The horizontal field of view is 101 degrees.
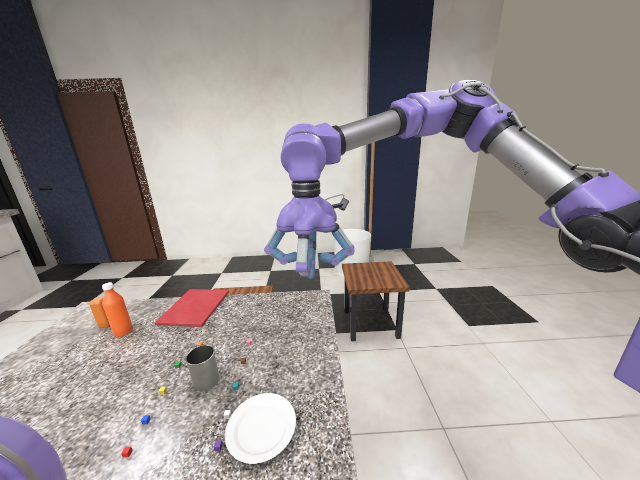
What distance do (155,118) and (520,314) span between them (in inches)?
168.78

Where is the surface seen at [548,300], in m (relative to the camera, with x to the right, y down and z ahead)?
(2.167, 0.574, 2.514)

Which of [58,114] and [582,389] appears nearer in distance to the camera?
[582,389]

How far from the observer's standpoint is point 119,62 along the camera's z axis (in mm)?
2887

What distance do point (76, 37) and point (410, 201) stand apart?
13.592 ft

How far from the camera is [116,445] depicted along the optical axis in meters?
0.668

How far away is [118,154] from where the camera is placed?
3161 mm

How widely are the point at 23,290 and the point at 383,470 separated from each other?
149.37 inches

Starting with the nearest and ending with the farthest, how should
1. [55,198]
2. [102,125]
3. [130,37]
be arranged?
[130,37]
[102,125]
[55,198]

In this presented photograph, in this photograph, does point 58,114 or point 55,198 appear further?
point 55,198

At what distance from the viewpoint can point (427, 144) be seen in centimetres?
331.7

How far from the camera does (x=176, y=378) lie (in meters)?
0.855

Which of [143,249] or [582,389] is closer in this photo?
[582,389]

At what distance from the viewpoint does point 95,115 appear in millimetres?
3009

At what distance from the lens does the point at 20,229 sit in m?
3.422

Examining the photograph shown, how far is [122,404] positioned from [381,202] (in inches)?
124.35

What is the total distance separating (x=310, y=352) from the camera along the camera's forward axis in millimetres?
942

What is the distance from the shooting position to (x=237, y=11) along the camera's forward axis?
2.776 metres

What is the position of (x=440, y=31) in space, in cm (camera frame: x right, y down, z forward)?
(132.4, -229.1, 291.2)

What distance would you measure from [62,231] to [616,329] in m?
5.875

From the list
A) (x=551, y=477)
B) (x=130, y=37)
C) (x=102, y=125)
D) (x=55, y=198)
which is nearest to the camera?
(x=551, y=477)

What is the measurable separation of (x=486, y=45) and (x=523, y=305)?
2.839m

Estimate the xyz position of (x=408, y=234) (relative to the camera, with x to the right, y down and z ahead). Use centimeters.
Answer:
(120.8, -7.5, 361.7)
